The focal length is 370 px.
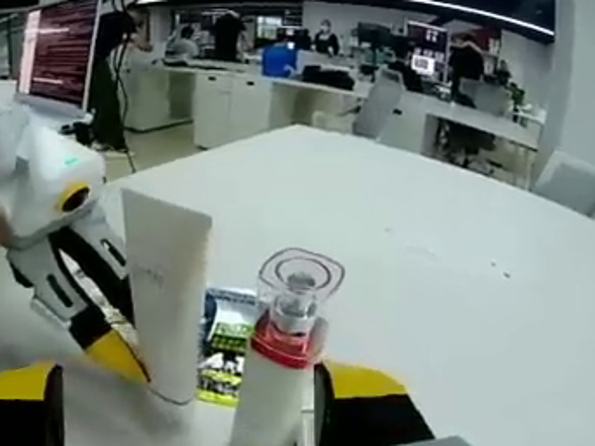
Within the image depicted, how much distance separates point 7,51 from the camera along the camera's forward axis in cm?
352.9

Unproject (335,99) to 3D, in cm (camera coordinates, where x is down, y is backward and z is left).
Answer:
(-107.9, -315.6, -38.1)

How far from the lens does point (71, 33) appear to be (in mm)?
524

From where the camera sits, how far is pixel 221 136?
9.904 ft

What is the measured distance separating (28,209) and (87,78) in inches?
18.56

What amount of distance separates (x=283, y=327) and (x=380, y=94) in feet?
7.237

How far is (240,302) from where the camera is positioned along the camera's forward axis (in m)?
0.394

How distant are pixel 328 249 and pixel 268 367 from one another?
351 mm

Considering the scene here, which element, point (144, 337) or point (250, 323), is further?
point (250, 323)

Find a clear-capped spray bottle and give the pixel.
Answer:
(276, 353)

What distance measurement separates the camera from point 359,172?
861mm

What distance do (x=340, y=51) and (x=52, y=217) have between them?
242.95 inches

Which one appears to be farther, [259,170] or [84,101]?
[259,170]

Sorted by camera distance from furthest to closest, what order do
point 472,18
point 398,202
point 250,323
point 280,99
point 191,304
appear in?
point 472,18
point 280,99
point 398,202
point 250,323
point 191,304

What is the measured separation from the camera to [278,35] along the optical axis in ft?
17.692

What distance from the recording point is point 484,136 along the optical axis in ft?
9.603

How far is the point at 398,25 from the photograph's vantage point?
5258 mm

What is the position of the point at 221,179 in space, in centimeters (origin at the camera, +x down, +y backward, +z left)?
(-8.7, -71.5, 15.1)
